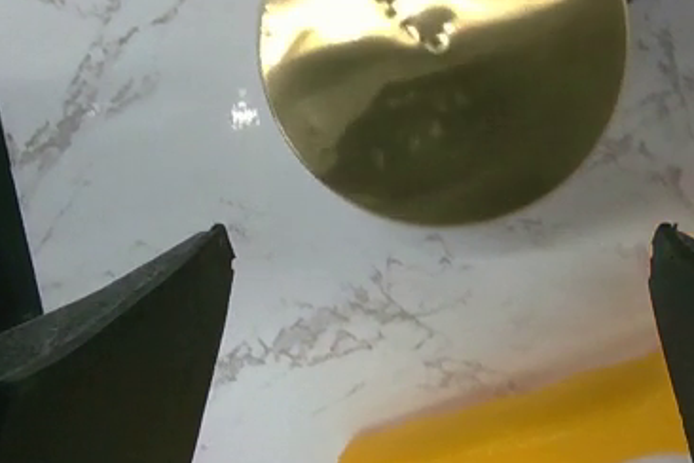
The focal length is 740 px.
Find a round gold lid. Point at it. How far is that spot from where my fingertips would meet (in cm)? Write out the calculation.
Where the fingertips would meet: at (438, 261), depth ≈ 14.9 cm
Round gold lid: at (440, 88), depth ≈ 16.3 cm
Forward = object depth - fingertip depth = 16.3 - 14.9 = 1.4 cm
Right of the fingertips ≈ 0.0 cm
Down from the fingertips ≈ -3.6 cm
Distance = sqrt(forward^2 + right^2 + down^2) = sqrt(1.4^2 + 0.0^2 + (-3.6)^2) = 3.9 cm
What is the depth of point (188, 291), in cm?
12.7
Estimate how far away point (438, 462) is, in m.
0.225
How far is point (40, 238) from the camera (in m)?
0.246
